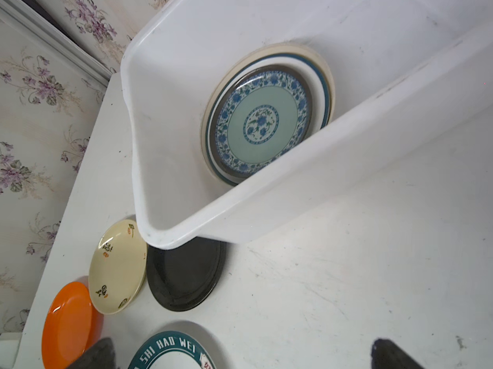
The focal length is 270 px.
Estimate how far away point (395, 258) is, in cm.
26.6
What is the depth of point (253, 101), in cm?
37.1
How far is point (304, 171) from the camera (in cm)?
20.6
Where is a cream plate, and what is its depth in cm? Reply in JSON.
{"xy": [119, 258], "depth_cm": 48.2}
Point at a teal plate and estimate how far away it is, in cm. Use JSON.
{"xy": [263, 111], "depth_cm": 35.9}
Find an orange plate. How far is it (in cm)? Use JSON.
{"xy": [72, 328], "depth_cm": 48.7}
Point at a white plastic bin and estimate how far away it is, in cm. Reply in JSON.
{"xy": [431, 41], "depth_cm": 30.9}
